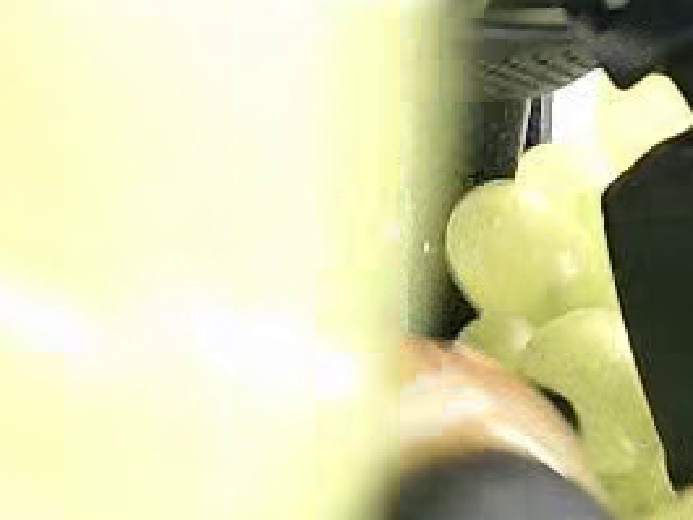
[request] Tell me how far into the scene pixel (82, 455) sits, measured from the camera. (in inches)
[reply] Around 3.1 in.
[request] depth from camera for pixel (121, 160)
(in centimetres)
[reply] Somewhere near 8.0 cm.
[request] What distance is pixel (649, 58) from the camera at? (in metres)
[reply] About 0.067 m from the camera.
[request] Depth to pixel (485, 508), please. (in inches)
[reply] That's 2.5 in.
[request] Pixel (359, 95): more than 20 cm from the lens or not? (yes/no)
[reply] No
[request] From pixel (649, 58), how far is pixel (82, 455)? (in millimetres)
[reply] Close to 63 mm.
